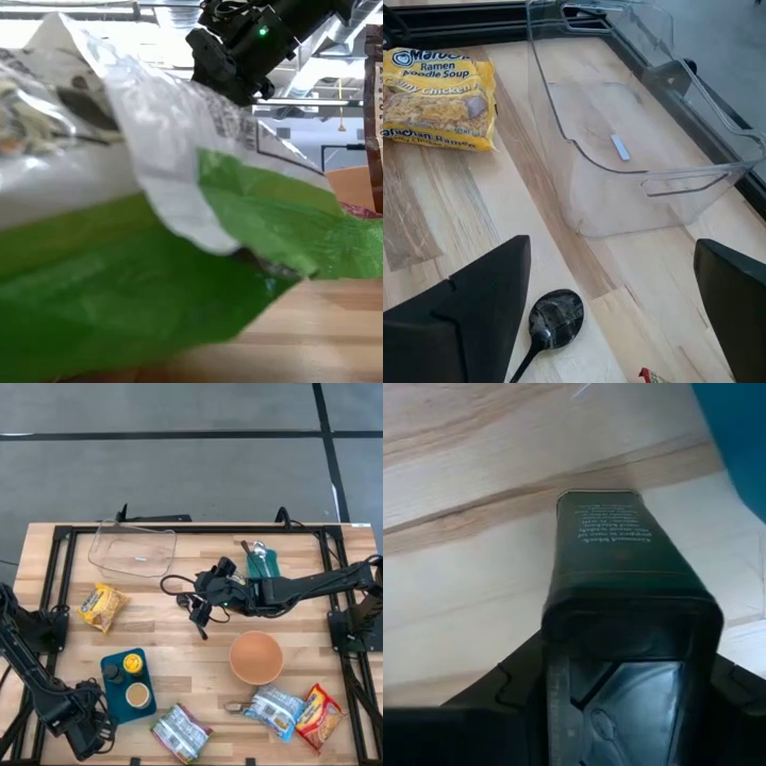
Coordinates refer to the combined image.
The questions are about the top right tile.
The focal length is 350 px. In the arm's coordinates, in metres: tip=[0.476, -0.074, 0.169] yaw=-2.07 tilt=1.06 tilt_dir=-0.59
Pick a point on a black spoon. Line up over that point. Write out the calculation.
Black spoon: pixel (553, 317)
Where the gripper would land: (552, 377)
Gap right in the image ~ -0.003 m
Gap up in the image ~ 0.038 m
Image right, in the arm's axes = (cos(yaw), sin(yaw)) = (cos(-2.07), sin(-2.07)) = (-0.479, -0.878)
Image up, in the arm's axes = (-sin(yaw), cos(yaw)) = (0.878, -0.479)
Move = gap right * image right + gap up * image up = -0.003 * (-0.479, -0.878) + 0.038 * (0.878, -0.479) = (0.035, -0.016) m
Goal = tip + move = (0.476, -0.074) + (0.035, -0.016) = (0.511, -0.090) m
Distance to move = sqrt(0.035**2 + (-0.016)**2) = 0.038 m
Lined up before the move (within 0.02 m)? 0.038 >= 0.02, so no
